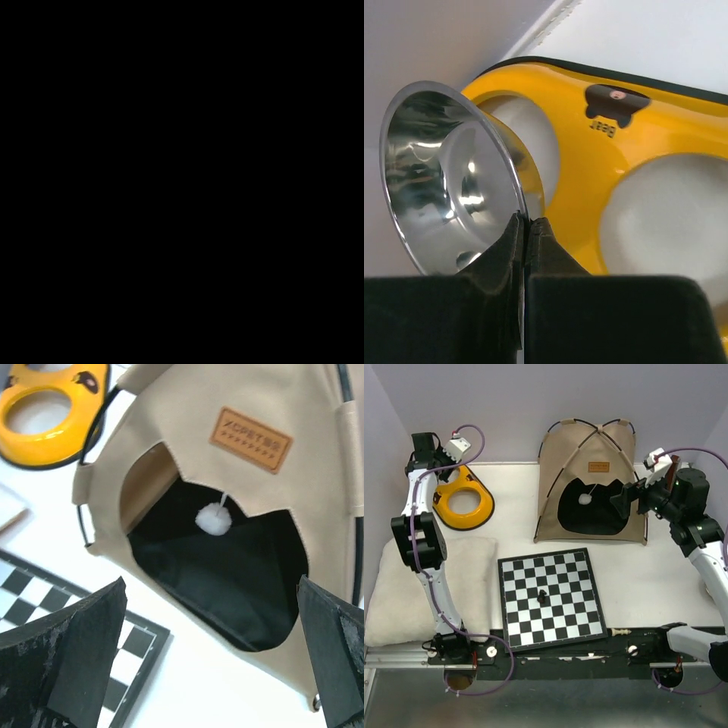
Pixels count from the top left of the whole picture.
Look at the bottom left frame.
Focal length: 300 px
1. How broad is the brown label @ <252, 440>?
3.0cm.
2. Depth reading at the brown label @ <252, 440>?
24.1cm.
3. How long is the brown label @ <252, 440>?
6.4cm.
